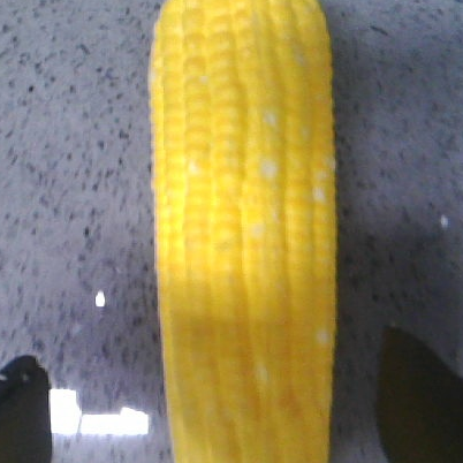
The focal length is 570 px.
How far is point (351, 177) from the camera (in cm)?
18.9
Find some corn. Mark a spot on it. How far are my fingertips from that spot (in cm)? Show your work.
Where the fingertips would meet: at (221, 393), depth ≈ 11.7 cm
Corn: at (240, 69), depth ≈ 14.0 cm
Forward = object depth − fingertip depth = 14.0 − 11.7 = 2.3 cm
Right of the fingertips ≈ 0.5 cm
Down from the fingertips ≈ -7.3 cm
Distance = √(forward² + right² + down²) = √(2.3² + 0.5² + (-7.3)²) = 7.7 cm
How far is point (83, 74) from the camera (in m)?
0.186
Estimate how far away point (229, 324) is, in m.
0.141
